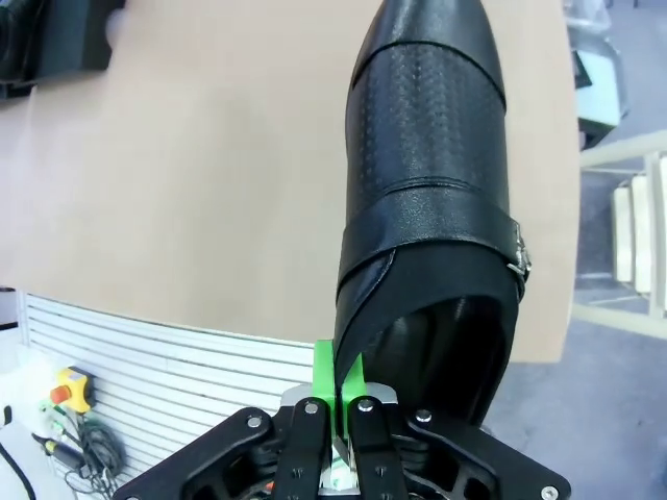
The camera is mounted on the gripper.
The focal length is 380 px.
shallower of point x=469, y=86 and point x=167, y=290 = point x=469, y=86
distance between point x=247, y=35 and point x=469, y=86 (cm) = 40.0
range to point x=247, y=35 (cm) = 42.6
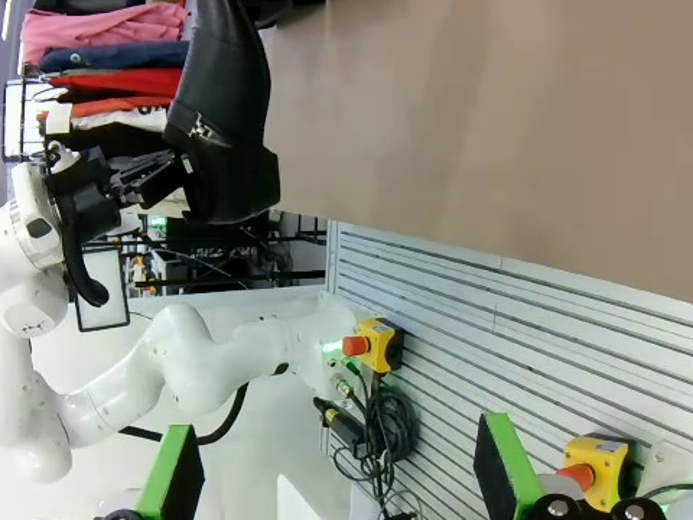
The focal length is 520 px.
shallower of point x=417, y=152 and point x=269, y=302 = point x=417, y=152
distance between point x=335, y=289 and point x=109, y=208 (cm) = 69.8
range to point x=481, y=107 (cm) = 55.0
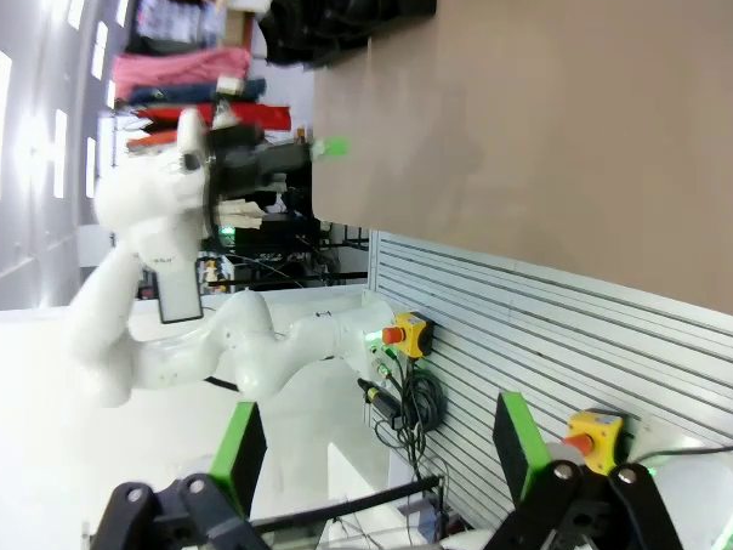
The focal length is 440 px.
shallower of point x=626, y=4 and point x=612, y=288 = point x=626, y=4
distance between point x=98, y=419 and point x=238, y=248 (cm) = 208.8
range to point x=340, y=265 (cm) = 321.7
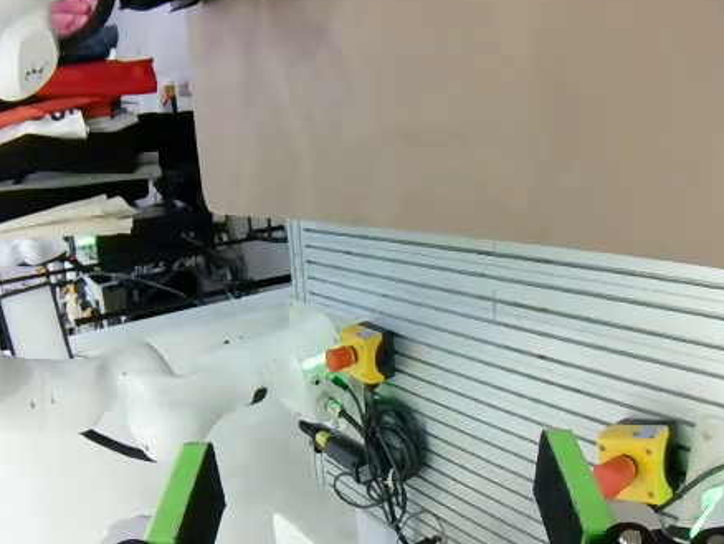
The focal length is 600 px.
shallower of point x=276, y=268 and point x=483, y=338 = point x=483, y=338
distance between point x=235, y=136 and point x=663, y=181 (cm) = 72.5
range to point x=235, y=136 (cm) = 96.3
